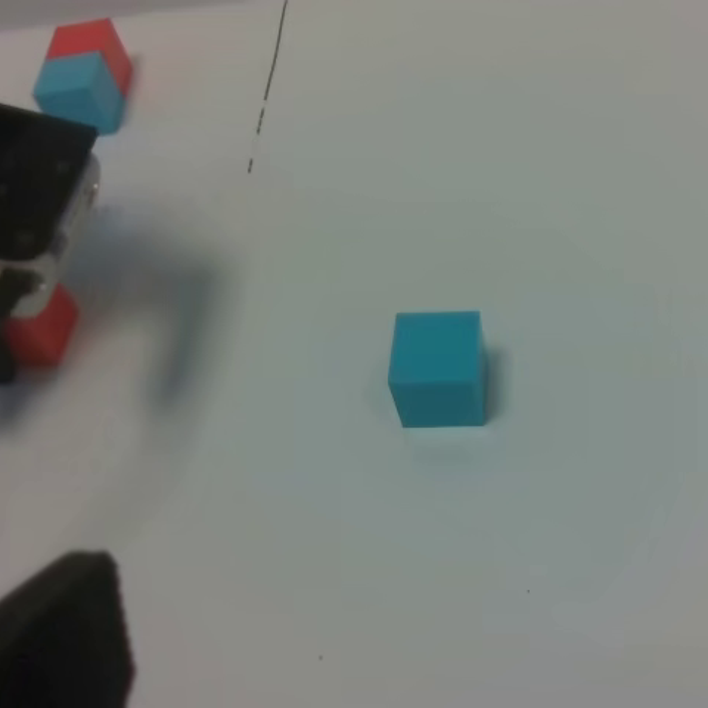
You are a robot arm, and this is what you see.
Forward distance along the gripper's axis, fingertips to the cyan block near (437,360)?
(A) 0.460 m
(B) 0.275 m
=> (B) 0.275 m
